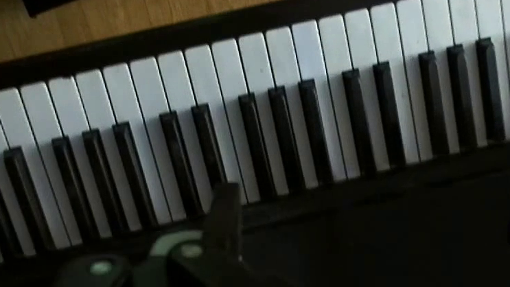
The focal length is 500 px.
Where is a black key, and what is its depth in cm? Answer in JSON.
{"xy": [16, 161], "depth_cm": 43.0}
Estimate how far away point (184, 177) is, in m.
0.448
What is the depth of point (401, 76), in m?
0.451
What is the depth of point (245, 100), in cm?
43.9
